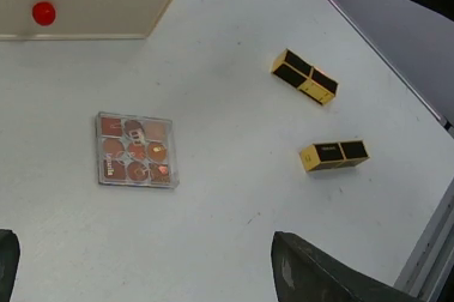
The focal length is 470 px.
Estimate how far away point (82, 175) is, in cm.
39.0
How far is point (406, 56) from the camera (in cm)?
66.6
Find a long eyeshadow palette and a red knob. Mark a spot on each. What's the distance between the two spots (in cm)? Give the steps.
Long eyeshadow palette: at (134, 144), depth ~ 41.4 cm
Red knob: at (43, 12), depth ~ 38.2 cm
Offset in the image plane ~ 12.7 cm
Depth offset = 41.4 - 38.2 = 3.2 cm
Straight-line distance = sqrt(offset in the image plane**2 + depth offset**2) = sqrt(12.7**2 + 3.2**2) = 13.1 cm
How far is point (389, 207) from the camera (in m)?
0.525
